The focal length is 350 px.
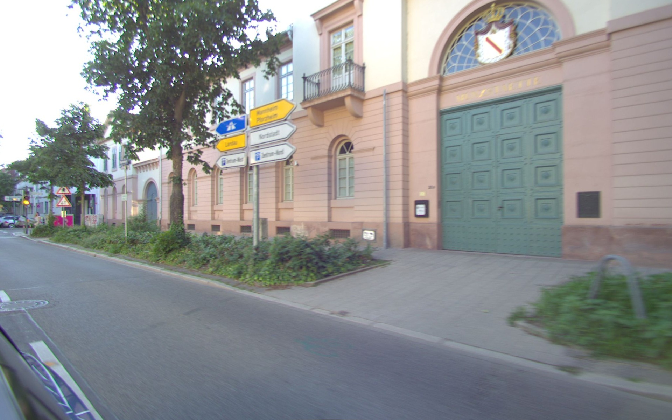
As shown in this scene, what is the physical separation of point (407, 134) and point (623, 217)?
248 inches

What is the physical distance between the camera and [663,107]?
24.5ft

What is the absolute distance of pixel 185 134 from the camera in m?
10.8

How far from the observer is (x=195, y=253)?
10879 mm

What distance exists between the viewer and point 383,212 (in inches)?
480

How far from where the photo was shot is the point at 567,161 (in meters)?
8.97

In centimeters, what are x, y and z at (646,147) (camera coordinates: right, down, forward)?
(691, -130, 764)

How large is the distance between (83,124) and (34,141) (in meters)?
9.96

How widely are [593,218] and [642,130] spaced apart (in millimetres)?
2161

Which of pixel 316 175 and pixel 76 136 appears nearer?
pixel 316 175

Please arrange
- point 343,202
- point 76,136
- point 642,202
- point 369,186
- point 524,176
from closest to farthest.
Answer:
point 642,202 → point 524,176 → point 369,186 → point 343,202 → point 76,136

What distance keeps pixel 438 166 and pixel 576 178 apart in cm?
378

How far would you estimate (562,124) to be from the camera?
9330 mm

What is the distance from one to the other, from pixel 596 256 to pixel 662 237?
133 cm

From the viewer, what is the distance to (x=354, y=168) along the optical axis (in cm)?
1302

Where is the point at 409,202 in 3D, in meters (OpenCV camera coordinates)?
(2.71, -0.22, 11.98)

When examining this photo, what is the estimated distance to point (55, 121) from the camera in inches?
785

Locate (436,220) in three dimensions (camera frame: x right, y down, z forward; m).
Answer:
(3.45, 0.38, 11.34)

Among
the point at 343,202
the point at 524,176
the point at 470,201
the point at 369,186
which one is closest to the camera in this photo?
the point at 524,176

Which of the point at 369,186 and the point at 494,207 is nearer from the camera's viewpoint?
the point at 494,207

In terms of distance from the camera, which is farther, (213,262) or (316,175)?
(316,175)

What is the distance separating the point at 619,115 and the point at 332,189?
9.05 meters

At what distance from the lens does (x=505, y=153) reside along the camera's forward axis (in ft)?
33.5
